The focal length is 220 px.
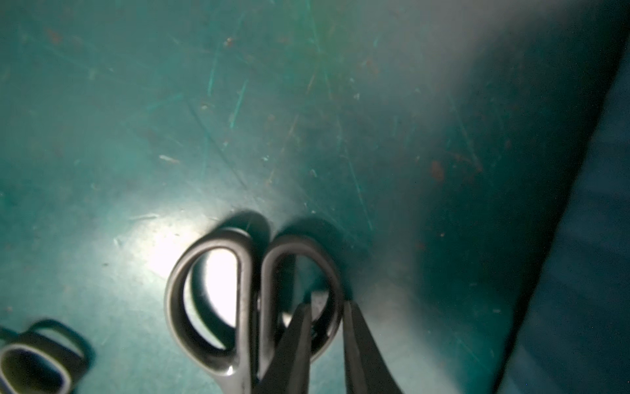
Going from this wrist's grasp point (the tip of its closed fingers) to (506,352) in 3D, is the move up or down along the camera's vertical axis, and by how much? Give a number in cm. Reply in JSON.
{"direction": "down", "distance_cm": 1.9}

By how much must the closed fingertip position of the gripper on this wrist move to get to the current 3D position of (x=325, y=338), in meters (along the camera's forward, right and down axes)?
(-0.002, -0.001, 0.005)

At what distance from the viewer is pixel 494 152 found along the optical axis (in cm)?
8.8

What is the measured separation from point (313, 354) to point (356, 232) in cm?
5.1

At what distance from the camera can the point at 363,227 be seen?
92mm

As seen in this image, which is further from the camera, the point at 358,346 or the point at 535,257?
the point at 535,257

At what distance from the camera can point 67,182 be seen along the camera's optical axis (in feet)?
0.282

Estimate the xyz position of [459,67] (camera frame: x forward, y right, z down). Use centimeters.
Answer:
(8.2, 5.4, -4.4)

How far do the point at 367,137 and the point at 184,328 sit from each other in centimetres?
10.3

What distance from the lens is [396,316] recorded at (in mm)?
100

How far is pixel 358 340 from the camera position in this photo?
7.1cm

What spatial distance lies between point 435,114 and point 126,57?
115mm

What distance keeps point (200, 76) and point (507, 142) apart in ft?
0.395

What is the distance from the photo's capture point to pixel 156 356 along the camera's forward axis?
101 millimetres

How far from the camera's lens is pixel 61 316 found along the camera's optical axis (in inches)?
3.78

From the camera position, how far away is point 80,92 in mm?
80

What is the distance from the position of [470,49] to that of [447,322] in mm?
106

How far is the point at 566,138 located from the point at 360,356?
111mm

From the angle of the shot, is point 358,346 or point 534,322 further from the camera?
point 534,322

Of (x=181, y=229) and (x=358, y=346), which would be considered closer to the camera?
(x=358, y=346)

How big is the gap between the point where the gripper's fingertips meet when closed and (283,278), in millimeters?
26

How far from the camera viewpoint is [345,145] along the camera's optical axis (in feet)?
0.282

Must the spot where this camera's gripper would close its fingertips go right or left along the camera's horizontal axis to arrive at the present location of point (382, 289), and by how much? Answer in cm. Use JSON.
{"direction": "right", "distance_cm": 2.5}

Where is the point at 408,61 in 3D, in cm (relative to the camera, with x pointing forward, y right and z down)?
(8.1, 3.4, -4.6)

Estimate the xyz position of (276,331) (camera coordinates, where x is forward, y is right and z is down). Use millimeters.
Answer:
(91, -16, 53)
